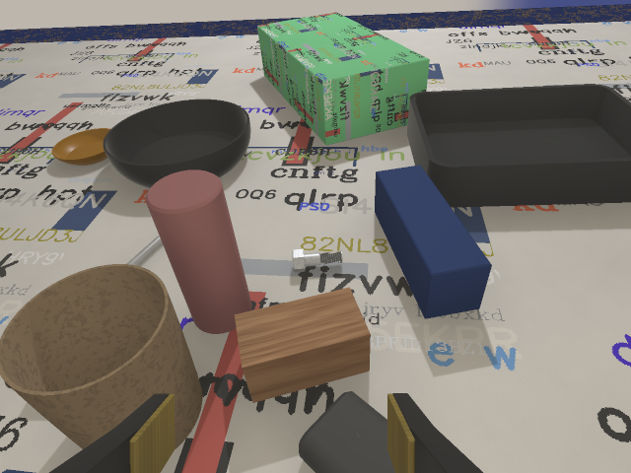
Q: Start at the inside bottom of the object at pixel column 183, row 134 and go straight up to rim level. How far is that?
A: approx. 28 millimeters
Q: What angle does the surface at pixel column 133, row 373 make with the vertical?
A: approx. 1 degree
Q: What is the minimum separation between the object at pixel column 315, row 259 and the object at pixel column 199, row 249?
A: approx. 31 millimeters
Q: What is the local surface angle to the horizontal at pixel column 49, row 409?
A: approx. 88 degrees
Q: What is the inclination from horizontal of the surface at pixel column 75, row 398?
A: approx. 89 degrees
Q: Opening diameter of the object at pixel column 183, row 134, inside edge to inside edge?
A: approx. 119 millimeters
